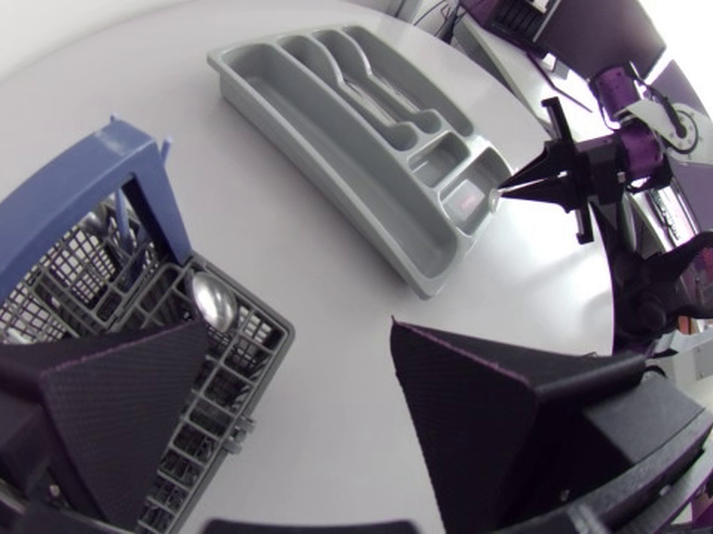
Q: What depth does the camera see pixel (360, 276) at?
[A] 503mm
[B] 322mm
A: B
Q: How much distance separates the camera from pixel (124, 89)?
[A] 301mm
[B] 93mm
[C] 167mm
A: A
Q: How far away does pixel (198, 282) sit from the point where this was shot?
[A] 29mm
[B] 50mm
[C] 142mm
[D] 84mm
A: C
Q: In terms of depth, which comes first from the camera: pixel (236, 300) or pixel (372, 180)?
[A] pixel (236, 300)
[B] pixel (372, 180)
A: A
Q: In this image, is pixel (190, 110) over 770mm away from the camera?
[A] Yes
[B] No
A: B
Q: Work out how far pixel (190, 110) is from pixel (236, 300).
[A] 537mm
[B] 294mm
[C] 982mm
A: B
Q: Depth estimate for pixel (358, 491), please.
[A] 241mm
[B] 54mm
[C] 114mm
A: A
